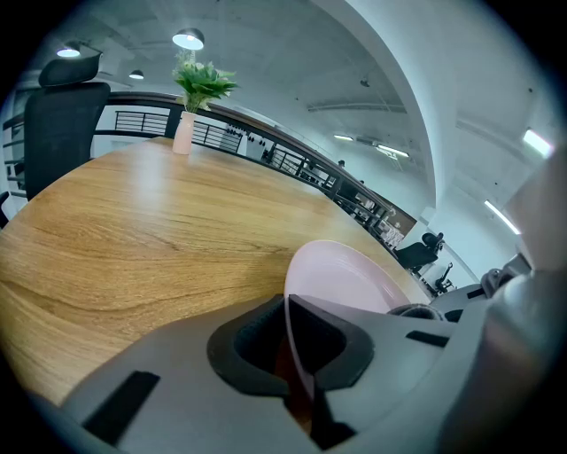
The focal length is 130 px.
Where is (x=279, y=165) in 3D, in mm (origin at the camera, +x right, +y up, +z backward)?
(-161, 2513, -5035)

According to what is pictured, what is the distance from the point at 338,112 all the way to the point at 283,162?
2.759m

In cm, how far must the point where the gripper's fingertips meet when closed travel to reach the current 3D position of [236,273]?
5.9

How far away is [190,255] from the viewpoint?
117 mm

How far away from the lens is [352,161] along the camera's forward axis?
16.900 feet

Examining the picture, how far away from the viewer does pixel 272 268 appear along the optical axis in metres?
0.156

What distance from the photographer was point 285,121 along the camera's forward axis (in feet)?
15.048

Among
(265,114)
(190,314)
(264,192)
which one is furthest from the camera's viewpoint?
(265,114)

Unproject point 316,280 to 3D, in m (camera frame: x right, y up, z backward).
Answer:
(0.040, -0.064, -0.154)

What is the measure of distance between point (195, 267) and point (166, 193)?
0.478 feet

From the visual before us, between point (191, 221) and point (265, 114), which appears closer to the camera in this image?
point (191, 221)

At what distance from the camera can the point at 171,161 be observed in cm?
25.8

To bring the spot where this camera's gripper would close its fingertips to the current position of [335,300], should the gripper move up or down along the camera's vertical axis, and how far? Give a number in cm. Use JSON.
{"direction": "down", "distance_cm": 3.7}

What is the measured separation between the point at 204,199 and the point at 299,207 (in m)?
0.260

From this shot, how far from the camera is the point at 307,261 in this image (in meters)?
0.158

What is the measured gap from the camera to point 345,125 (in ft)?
13.783

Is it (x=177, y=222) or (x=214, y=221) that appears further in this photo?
(x=214, y=221)

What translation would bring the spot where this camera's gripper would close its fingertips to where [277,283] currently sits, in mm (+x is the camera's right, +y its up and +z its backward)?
(-14, -8, -31)

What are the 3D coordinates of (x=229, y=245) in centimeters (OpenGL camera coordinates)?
(-6.5, -2.0, -15.3)

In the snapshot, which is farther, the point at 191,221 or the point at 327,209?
the point at 327,209

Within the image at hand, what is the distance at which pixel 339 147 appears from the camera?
5370mm

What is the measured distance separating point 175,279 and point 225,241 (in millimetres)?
72

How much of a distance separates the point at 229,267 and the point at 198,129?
18.837 ft

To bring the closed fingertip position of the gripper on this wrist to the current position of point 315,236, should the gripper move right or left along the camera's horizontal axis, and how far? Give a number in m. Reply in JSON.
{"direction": "right", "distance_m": 0.061}

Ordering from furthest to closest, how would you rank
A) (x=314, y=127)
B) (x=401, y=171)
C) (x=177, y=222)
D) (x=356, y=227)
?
(x=314, y=127), (x=401, y=171), (x=356, y=227), (x=177, y=222)

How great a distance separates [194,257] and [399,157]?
5844 millimetres

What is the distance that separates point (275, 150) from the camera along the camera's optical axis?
5.294m
